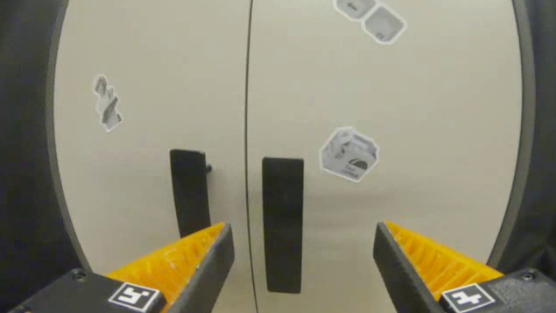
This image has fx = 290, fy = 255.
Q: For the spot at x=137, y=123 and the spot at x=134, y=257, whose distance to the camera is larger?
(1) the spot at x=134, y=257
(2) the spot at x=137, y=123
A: (1)
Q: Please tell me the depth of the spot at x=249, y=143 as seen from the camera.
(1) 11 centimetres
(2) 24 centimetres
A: (2)
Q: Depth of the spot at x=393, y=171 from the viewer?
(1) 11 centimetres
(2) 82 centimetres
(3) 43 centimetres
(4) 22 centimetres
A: (4)
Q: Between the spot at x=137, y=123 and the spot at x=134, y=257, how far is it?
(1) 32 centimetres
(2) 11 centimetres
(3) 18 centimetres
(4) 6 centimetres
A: (3)
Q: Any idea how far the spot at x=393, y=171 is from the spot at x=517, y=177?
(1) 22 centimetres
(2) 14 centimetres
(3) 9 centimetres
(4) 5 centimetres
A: (2)
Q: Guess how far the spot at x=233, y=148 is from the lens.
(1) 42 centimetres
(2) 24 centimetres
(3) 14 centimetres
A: (2)
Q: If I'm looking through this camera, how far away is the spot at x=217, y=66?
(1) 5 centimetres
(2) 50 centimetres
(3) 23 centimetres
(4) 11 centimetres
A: (3)
